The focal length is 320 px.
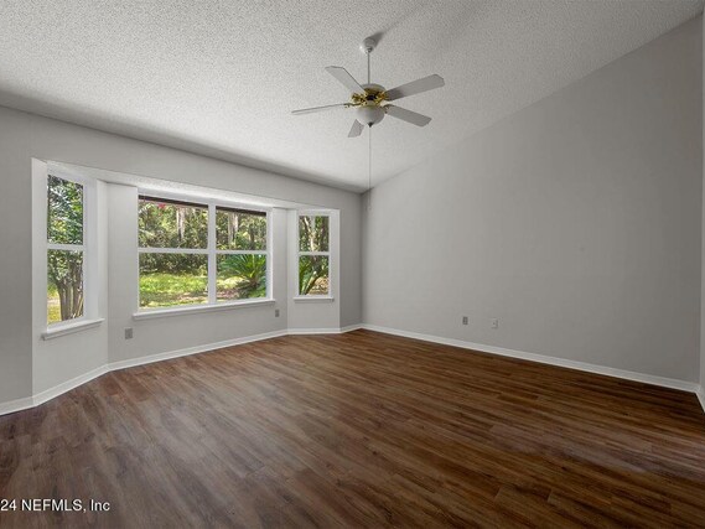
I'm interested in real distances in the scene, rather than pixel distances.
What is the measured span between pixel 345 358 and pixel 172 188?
9.95 ft

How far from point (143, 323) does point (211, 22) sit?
11.2 feet

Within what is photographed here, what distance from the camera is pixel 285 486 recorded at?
1748mm

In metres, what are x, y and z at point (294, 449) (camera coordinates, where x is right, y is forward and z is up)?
(-0.38, 2.10, -1.21)

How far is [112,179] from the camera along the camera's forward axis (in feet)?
11.7

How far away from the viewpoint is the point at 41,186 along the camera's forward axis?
2.97m

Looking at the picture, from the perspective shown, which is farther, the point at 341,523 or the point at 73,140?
the point at 73,140

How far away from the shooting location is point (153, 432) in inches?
92.3

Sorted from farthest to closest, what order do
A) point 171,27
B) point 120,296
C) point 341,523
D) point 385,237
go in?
point 385,237 > point 120,296 > point 171,27 > point 341,523

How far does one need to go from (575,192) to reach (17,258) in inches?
216

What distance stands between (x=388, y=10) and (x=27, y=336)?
12.9ft

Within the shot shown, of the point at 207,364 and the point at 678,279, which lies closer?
the point at 678,279

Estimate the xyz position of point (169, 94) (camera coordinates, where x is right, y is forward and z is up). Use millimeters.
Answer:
(-1581, 2818, 1471)

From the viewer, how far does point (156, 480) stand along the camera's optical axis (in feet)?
5.98

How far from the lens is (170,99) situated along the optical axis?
9.46 ft

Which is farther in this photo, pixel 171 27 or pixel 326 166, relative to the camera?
pixel 326 166

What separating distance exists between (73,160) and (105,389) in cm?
219

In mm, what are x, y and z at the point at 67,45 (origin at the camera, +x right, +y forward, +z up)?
(-1905, 2210, 1472)

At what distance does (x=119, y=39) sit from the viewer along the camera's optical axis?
2.22m

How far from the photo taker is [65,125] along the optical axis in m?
3.00

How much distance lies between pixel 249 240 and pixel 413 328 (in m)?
3.02

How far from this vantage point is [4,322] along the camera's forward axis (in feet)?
8.90

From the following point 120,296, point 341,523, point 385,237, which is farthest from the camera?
point 385,237
